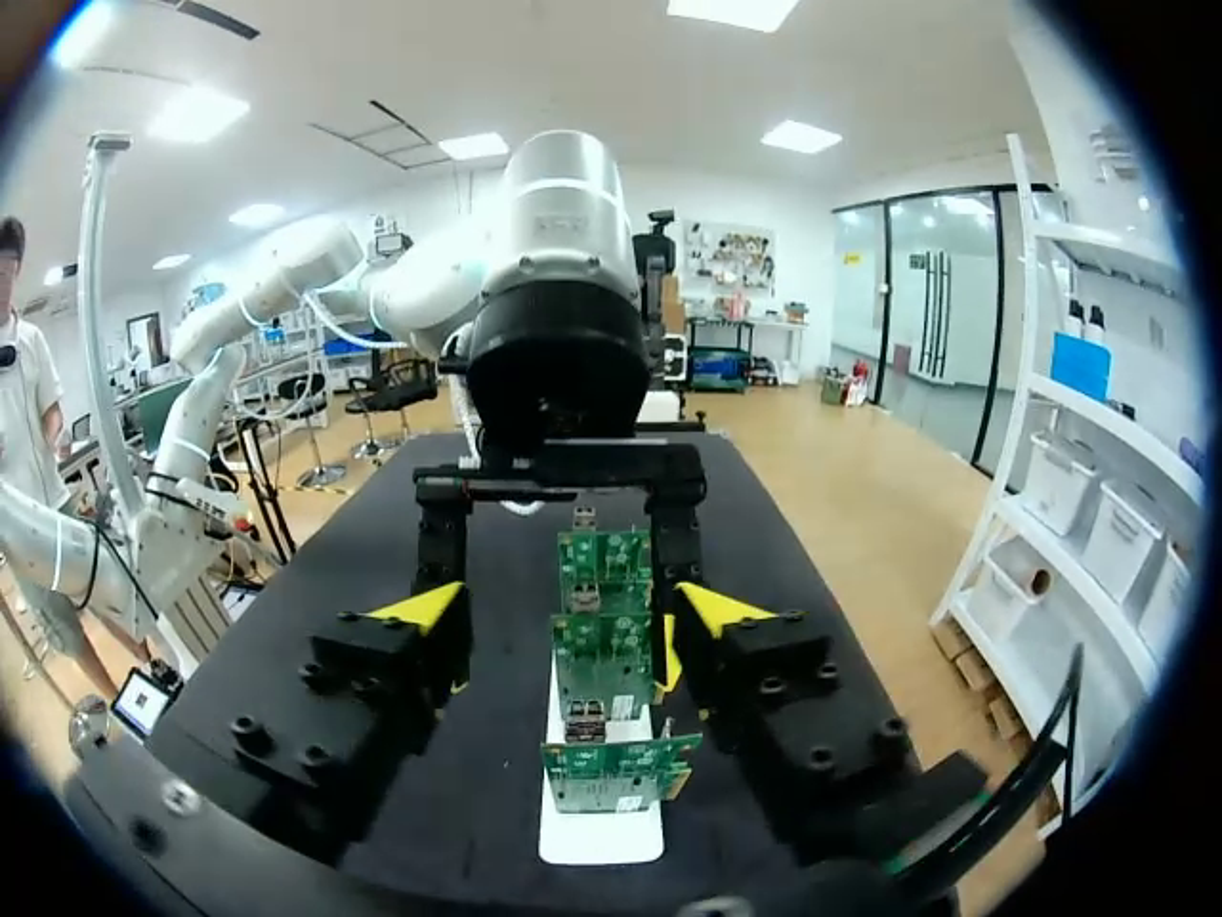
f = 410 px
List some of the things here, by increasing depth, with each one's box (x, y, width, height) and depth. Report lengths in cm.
green circuit board: [542, 736, 159, 78], 13.8 cm
green circuit board: [552, 529, 103, 191], 20.0 cm
black office chair: [277, 373, 71, 114], 241.3 cm
black office chair: [369, 357, 70, 88], 253.1 cm
black office chair: [346, 373, 51, 89], 296.7 cm
tool pegboard: [682, 220, 95, 91], 379.6 cm

